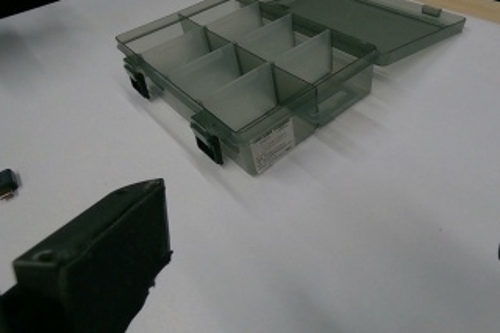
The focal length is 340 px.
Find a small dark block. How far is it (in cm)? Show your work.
Location: (2, 183)
Edges: (4, 169), (4, 197)
Span in the image = 197 - 169 = 28 px
Actual span: about 2.1 cm
Distance = focal length * actual span / span in the image = 340 * 2.1 / 28 = 25.5 cm
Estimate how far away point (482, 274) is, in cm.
17.1
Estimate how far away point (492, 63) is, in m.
0.290
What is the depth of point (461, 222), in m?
0.192
